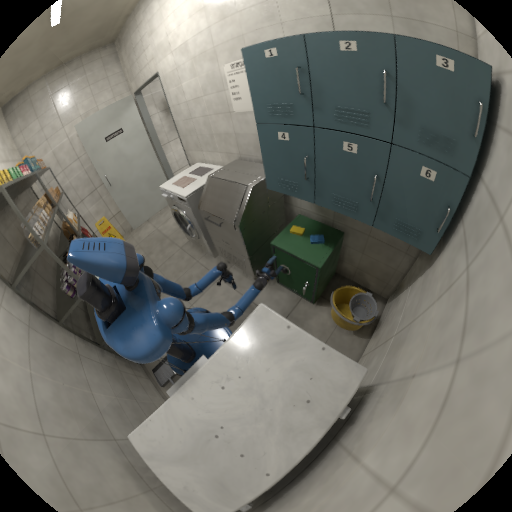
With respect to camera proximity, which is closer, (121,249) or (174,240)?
(121,249)

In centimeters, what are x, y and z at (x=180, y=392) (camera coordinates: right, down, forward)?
(-29.1, 52.6, 58.5)

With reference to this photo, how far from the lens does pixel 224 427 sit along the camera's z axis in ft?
1.596

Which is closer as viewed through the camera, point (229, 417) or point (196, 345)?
point (229, 417)

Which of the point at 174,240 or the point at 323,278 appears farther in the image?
the point at 174,240

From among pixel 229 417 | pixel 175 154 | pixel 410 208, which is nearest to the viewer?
pixel 229 417

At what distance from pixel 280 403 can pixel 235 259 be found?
134.6 cm

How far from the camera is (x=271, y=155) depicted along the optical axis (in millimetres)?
944

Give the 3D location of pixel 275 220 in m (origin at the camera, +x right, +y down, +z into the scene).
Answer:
(0.164, -0.299, 1.618)

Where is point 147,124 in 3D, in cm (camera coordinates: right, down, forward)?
(-169.4, -205.3, 222.8)

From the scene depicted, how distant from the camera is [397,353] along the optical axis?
0.603 metres

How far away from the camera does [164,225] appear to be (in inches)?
110.95

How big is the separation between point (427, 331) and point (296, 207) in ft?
4.401

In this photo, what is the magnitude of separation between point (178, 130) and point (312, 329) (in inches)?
99.92

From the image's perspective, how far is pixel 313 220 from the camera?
1504 mm

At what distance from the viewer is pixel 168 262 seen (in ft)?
7.435

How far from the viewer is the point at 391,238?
111.2cm

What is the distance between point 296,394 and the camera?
53.8 centimetres

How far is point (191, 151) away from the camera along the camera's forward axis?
200.8 centimetres

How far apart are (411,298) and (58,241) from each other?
330.6 centimetres

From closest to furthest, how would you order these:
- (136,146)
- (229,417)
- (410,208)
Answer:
1. (229,417)
2. (410,208)
3. (136,146)

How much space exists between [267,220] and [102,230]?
101.74 inches

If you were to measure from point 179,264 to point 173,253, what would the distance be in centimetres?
24.5
